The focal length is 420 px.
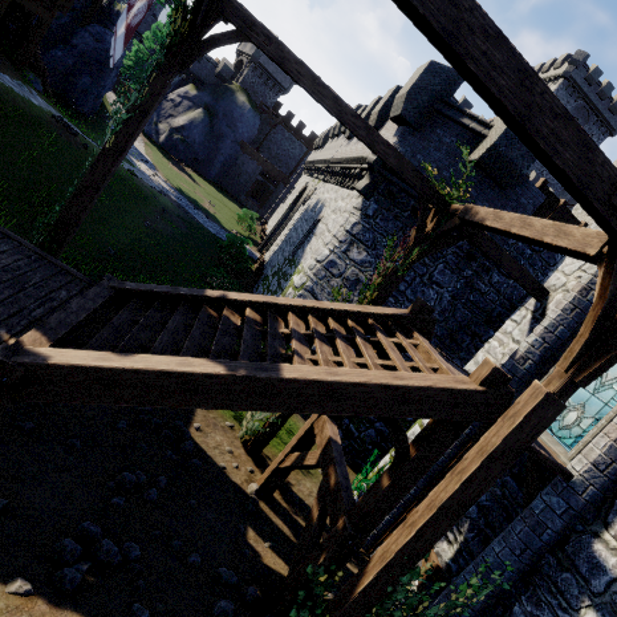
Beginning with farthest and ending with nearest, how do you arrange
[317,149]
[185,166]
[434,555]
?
[185,166] > [317,149] > [434,555]

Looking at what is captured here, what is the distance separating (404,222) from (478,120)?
369 centimetres

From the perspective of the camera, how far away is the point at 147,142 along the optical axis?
41571mm

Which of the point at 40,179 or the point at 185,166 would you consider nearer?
the point at 40,179

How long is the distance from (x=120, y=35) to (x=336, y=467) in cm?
789

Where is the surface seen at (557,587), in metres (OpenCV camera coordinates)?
(3.95, 4.41, 6.30)

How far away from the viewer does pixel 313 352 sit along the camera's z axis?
1462 cm

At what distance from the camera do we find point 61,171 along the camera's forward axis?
1571 centimetres

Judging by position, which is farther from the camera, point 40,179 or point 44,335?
point 40,179

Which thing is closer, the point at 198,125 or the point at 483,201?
the point at 483,201

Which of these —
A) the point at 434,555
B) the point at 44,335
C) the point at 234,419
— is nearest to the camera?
the point at 44,335

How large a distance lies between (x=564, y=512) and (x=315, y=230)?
14722 millimetres

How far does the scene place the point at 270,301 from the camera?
8091mm

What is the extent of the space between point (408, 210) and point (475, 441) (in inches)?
303

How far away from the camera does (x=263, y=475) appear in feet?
32.1

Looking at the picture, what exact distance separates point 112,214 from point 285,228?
40.2 feet

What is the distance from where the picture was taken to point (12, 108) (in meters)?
14.4

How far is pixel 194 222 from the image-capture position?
92.3 feet

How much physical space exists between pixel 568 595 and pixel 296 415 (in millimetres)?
9393

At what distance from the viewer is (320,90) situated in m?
8.41

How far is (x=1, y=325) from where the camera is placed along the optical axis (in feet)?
18.3

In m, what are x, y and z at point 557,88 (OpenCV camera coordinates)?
(30.36, -26.76, 49.19)

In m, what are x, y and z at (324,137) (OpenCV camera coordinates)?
(1.47, -14.32, 35.77)
